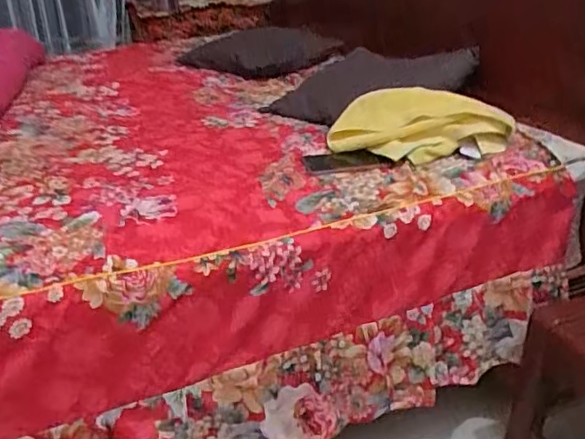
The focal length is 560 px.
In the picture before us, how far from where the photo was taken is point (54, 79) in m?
1.732

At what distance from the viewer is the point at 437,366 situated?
971 mm

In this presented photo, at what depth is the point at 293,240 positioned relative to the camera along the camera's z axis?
82.8cm

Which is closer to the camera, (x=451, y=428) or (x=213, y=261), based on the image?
(x=213, y=261)

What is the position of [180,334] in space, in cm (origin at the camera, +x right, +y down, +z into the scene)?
(-15.2, 15.7, 76.1)

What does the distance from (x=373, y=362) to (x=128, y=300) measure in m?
0.402

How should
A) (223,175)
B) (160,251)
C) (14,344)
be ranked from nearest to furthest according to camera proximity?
(14,344), (160,251), (223,175)

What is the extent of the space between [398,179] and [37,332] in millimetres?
621

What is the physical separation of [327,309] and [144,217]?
0.321 metres

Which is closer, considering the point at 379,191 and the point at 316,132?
the point at 379,191

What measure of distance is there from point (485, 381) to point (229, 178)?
0.616 metres

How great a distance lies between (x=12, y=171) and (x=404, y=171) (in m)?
0.732

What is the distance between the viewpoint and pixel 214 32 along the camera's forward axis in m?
2.317

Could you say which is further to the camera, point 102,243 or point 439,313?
point 439,313

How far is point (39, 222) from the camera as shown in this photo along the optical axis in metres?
0.865

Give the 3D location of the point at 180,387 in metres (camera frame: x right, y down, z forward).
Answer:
(-0.156, 0.234, 0.781)

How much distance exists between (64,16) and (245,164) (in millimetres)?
1982

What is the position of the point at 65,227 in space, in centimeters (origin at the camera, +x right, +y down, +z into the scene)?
(-34.0, 1.3, 84.0)

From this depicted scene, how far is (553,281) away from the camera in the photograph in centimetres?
101.3

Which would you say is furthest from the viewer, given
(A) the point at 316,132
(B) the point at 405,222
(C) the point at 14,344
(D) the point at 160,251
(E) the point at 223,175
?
(A) the point at 316,132

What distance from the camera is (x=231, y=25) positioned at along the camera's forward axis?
2.239 meters

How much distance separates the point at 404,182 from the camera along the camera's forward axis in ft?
3.209

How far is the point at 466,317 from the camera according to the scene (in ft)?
3.138
